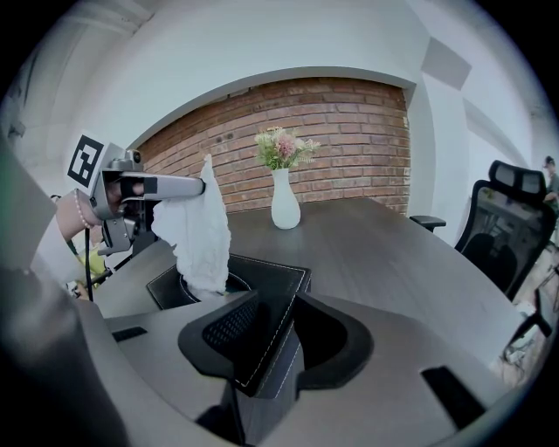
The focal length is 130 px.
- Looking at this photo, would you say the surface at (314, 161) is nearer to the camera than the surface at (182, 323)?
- no
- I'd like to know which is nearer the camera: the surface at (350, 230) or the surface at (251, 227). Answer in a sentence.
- I'd say the surface at (350, 230).
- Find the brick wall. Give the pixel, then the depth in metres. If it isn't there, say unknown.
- (332, 140), 0.595 metres
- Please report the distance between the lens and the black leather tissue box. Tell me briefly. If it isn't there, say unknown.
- 0.132 metres.
